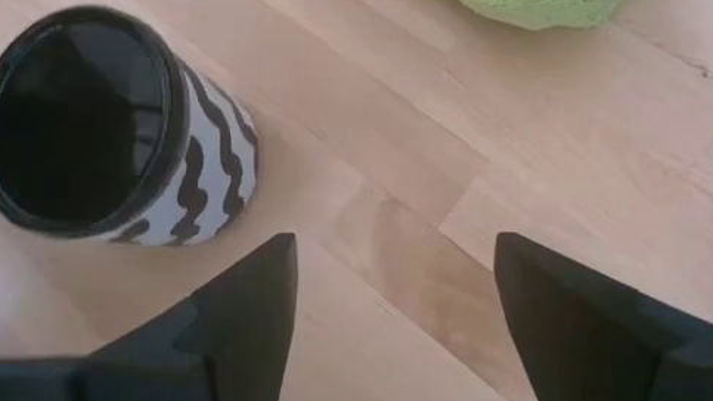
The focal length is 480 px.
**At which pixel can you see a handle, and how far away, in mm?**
I don't see the handle anywhere in the frame.

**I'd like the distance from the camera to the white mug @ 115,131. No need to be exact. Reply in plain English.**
Approximately 196mm.

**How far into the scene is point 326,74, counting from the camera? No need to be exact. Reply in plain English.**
Its depth is about 280mm.

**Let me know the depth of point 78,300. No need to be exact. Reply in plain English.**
308mm or so.

